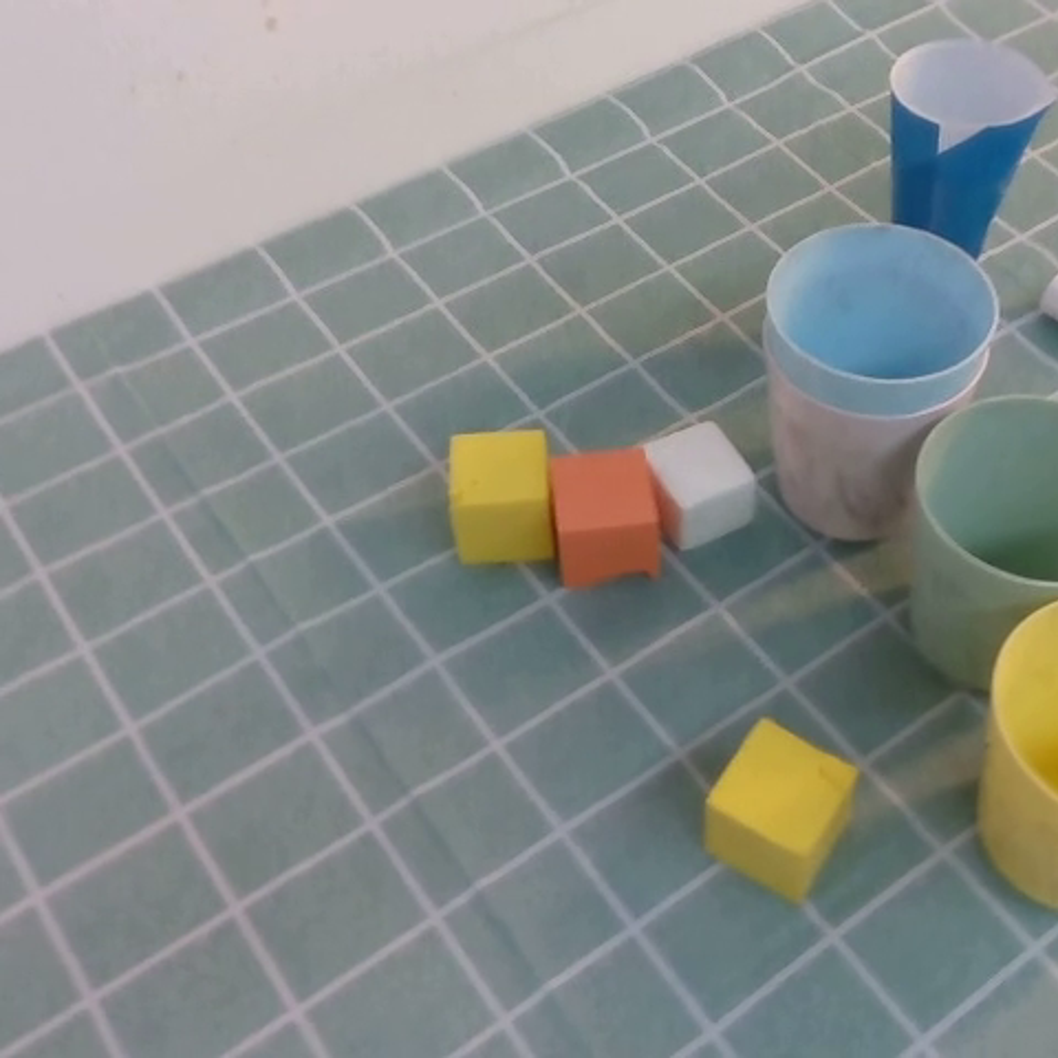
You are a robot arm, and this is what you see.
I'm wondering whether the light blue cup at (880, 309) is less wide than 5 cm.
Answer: no
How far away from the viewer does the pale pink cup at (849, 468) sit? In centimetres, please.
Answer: That's 46.3 cm.
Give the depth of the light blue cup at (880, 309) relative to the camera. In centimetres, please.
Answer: 48.5 cm, roughly.
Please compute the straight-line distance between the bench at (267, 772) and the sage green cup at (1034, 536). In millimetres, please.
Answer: My estimate is 278 mm.
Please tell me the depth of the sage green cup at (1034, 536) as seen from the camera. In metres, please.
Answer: About 0.486 m.
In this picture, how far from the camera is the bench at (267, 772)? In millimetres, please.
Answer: Somewhere near 449 mm.
